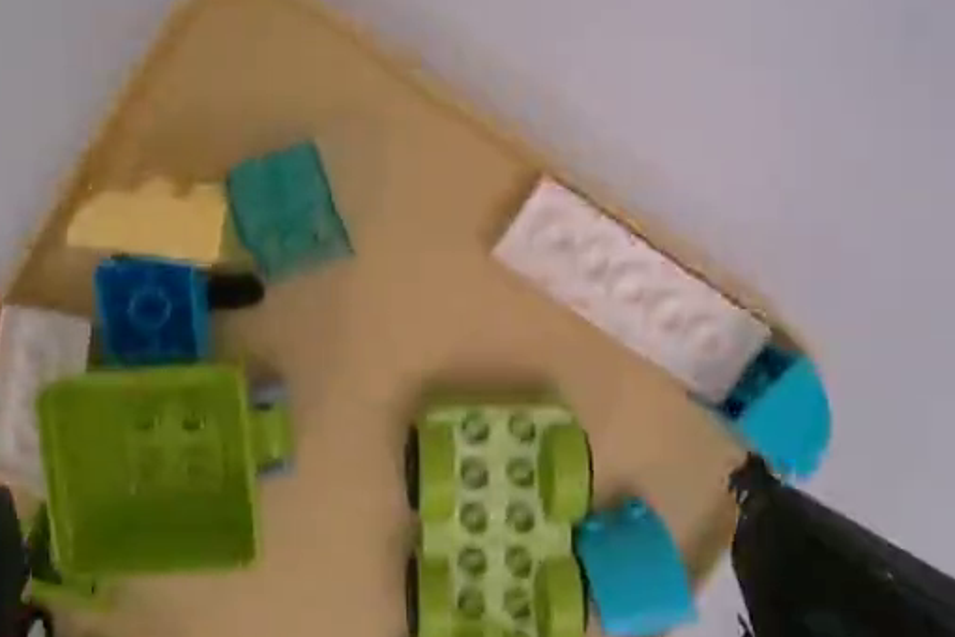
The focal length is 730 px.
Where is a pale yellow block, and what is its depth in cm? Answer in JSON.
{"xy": [167, 220], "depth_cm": 23.0}
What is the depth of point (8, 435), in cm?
25.7
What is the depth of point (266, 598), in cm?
27.6
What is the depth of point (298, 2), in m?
0.25
